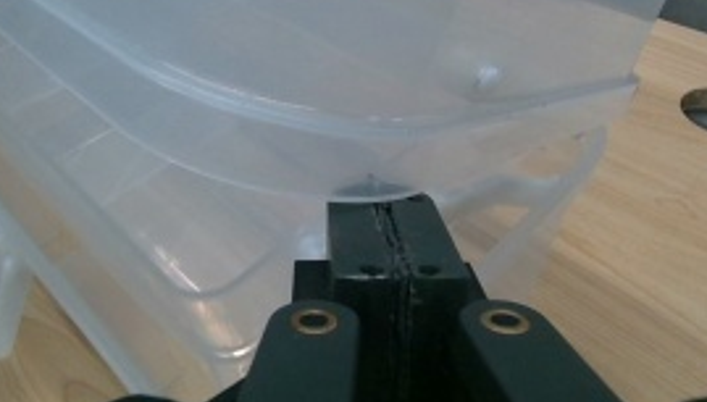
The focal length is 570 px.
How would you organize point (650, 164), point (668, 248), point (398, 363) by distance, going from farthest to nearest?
point (650, 164) > point (668, 248) > point (398, 363)

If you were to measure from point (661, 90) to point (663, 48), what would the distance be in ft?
0.174

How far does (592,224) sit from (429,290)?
0.256 metres

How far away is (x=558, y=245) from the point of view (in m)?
0.302

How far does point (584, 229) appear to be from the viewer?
309 mm

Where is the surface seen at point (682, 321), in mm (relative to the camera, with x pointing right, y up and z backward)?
(151, -56, -271)

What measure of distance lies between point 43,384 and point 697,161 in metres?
0.370

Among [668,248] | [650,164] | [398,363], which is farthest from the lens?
[650,164]

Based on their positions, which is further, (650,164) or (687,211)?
(650,164)

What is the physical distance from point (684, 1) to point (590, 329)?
1.636 m

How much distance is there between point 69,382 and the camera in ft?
0.832

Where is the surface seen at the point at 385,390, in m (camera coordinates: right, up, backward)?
(0.005, -0.028, -0.086)

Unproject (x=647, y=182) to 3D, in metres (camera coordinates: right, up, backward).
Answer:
(0.167, 0.011, -0.331)

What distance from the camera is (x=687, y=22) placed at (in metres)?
1.508

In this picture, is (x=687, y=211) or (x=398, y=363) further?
(x=687, y=211)

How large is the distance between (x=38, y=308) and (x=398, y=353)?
0.847 feet

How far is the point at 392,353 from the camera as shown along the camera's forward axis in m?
0.085

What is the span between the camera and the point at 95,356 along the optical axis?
26.2 centimetres

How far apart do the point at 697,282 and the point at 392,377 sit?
257 millimetres

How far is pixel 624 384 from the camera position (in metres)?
0.250

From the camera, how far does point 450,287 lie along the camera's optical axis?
0.084 meters

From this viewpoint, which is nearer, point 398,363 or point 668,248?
point 398,363

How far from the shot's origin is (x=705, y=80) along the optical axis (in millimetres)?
394
